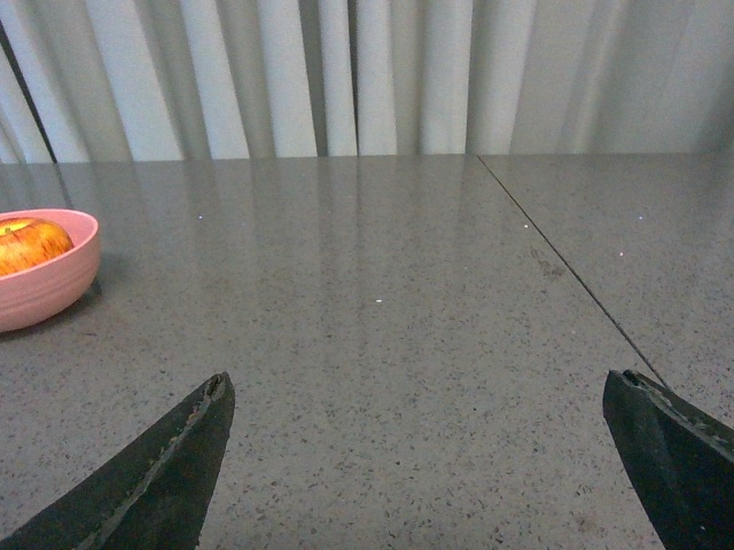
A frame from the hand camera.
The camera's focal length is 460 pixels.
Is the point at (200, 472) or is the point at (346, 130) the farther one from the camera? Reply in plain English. The point at (346, 130) is deeper.
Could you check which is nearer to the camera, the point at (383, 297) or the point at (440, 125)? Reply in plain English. The point at (383, 297), I think.
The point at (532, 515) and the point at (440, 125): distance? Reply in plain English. Close to 60.5 centimetres.
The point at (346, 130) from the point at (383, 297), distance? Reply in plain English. I get 41.6 centimetres.
